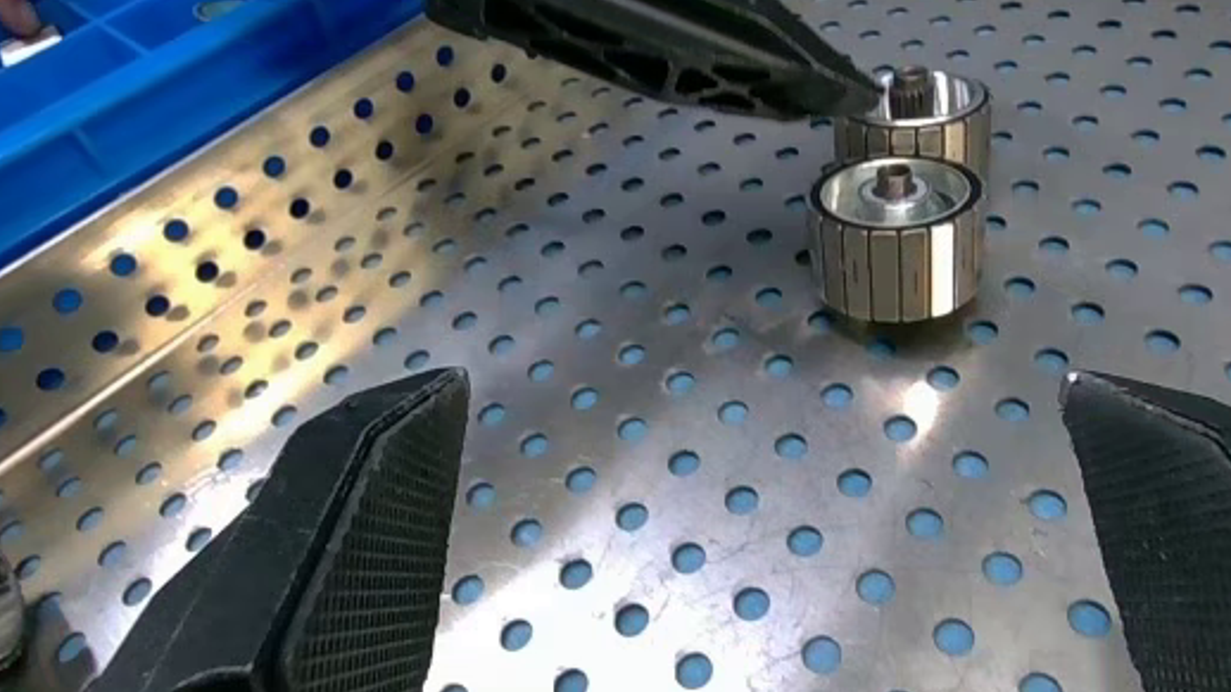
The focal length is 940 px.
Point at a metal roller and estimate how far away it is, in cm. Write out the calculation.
Pixel: (897, 224)
Edge pixels: (813, 240), (982, 240)
Size in the image = 982 - 813 = 169 px
True size: about 3.2 cm
Distance from the camera = focal length * true size / size in the image = 940 * 3.2 / 169 = 17.8 cm
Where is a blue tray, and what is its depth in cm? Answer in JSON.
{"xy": [27, 146], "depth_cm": 21.7}
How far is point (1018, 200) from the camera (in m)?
0.216
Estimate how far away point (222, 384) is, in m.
0.231
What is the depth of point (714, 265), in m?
0.224
